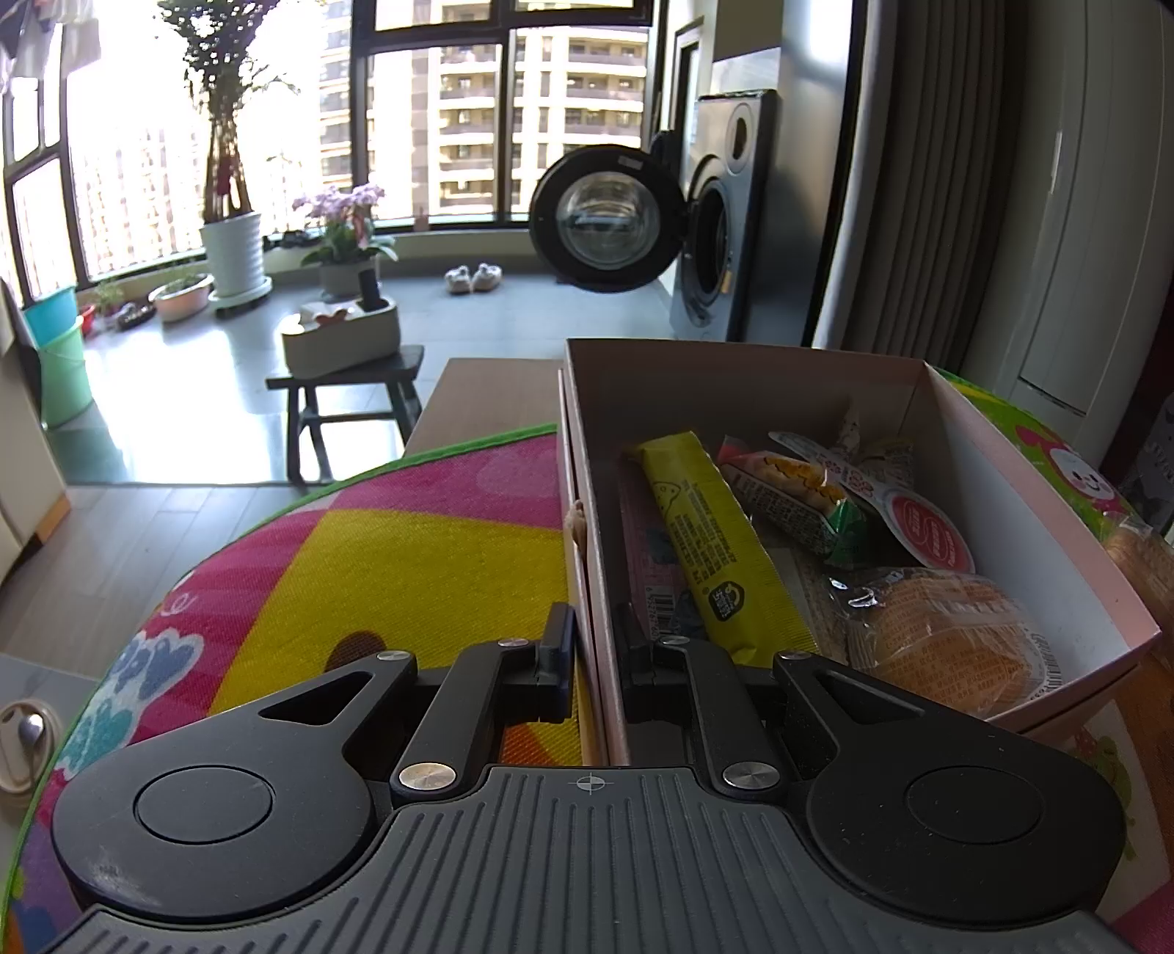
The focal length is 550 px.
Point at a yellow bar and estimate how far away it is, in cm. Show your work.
Location: (715, 543)
Opposite edges: (684, 572), (756, 533)
Size in pixels = √((756 − 684)² + (572 − 533)²) = 82 px
Actual size ≈ 2.6 cm
Distance from the camera = focal length × actual size / size in pixels = 550 × 2.6 / 82 = 17.4 cm
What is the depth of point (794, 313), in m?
0.98
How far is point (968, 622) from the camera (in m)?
0.14
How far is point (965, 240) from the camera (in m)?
0.71
